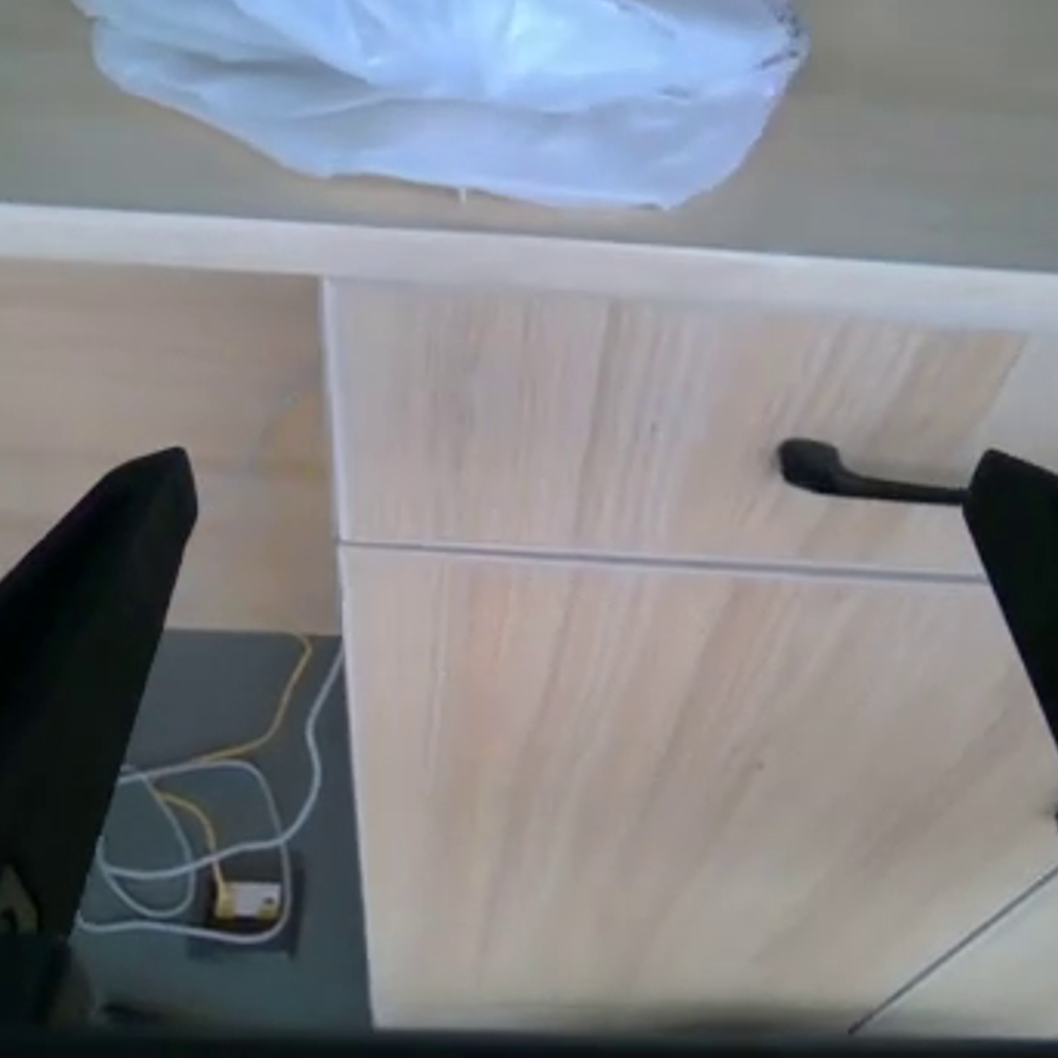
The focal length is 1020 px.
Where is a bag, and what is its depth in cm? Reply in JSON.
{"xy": [454, 72], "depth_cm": 24.5}
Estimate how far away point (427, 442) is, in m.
0.345
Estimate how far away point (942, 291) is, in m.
0.295
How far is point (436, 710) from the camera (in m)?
0.479
